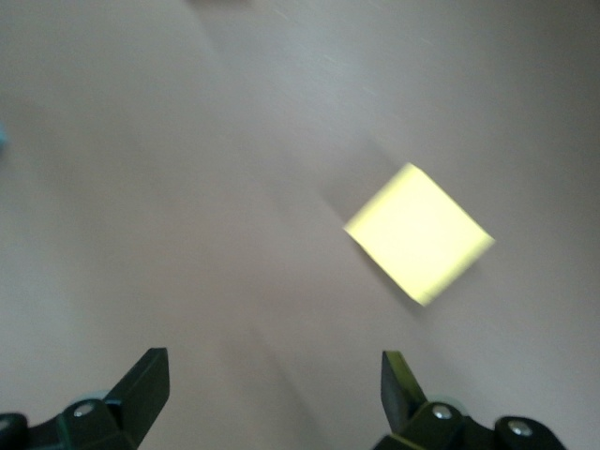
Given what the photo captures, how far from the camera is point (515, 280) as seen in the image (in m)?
0.274

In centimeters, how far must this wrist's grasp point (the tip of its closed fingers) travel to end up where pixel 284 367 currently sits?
15.4

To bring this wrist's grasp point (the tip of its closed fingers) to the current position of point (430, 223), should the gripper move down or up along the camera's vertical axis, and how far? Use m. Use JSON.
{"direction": "up", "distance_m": 0.062}

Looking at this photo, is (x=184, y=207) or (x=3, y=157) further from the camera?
(x=3, y=157)

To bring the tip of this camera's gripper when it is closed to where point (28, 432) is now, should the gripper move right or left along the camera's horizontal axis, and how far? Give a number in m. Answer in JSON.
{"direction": "left", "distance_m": 0.067}

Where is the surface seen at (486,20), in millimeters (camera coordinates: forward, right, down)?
(274, 140, -158)

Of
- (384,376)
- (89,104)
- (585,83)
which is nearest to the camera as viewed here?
(384,376)

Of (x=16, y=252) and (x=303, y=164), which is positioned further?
(x=16, y=252)

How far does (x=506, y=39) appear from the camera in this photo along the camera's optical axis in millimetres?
272

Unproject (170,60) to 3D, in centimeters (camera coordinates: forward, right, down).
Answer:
(32.1, -11.8, -14.8)

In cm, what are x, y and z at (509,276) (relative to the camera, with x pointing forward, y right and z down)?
(27.4, 15.8, 3.8)

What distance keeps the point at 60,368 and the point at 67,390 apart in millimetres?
22

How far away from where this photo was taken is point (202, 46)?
1.034 feet

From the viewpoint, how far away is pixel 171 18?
320mm

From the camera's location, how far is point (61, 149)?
0.341 metres

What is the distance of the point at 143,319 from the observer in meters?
0.328

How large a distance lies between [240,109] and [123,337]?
233 mm

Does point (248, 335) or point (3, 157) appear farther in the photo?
point (3, 157)

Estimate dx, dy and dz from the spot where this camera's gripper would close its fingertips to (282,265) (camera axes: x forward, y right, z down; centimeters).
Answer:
(14.1, -0.6, -2.7)

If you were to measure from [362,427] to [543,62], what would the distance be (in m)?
0.316

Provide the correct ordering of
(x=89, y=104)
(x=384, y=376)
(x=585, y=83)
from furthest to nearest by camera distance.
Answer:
(x=89, y=104)
(x=585, y=83)
(x=384, y=376)

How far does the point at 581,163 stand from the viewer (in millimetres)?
264

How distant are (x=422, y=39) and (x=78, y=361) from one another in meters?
0.415

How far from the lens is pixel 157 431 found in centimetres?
32.7

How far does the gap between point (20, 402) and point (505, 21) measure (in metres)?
0.547

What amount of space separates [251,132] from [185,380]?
0.226m

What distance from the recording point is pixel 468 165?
0.278 meters
